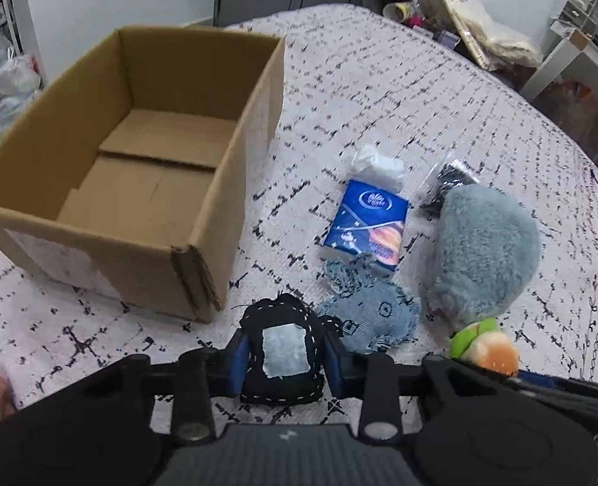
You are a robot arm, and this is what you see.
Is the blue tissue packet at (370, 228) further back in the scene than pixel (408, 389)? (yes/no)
yes
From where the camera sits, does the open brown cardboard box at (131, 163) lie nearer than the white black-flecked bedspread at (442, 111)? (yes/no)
yes
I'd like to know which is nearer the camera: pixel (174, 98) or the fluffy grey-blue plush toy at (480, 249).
fluffy grey-blue plush toy at (480, 249)
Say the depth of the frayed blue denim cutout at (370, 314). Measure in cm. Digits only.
17.9
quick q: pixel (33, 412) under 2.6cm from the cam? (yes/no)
no
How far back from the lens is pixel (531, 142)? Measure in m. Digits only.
0.388
